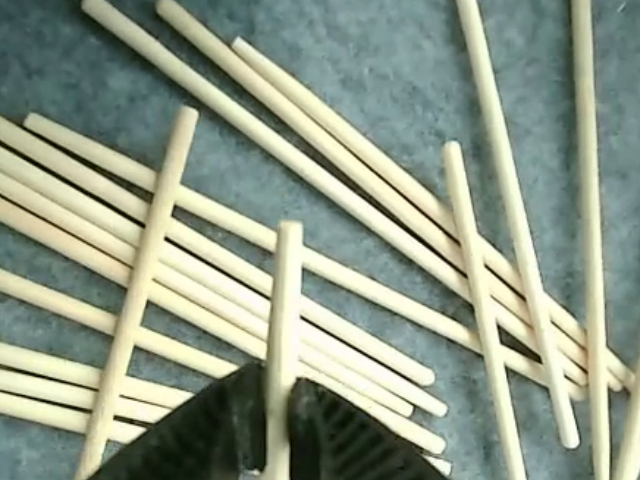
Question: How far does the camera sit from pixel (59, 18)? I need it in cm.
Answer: 18.1 cm, roughly.

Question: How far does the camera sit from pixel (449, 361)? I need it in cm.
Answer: 21.5 cm, roughly.

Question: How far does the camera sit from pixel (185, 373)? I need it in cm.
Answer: 19.6 cm, roughly.

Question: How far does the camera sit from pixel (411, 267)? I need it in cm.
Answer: 20.9 cm, roughly.

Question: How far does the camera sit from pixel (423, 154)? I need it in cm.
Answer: 20.8 cm, roughly.

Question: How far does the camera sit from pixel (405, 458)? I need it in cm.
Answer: 10.1 cm, roughly.

